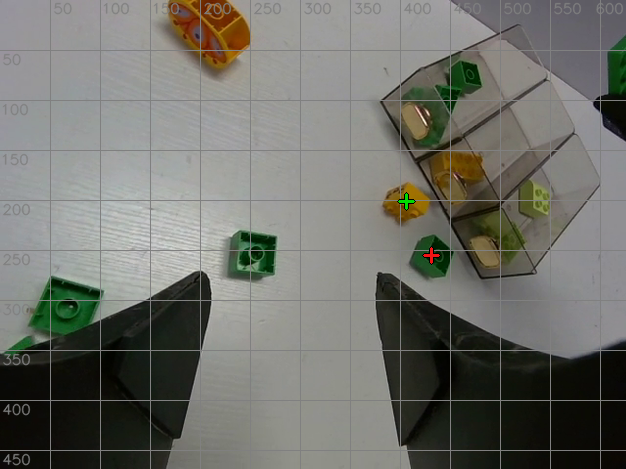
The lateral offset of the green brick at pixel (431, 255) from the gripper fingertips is 13.2 cm to the right.
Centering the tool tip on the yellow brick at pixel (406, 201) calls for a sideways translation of 10.2 cm to the right.
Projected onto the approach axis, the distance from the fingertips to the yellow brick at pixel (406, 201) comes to 18.4 cm.
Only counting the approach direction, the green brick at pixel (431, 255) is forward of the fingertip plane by 15.2 cm.
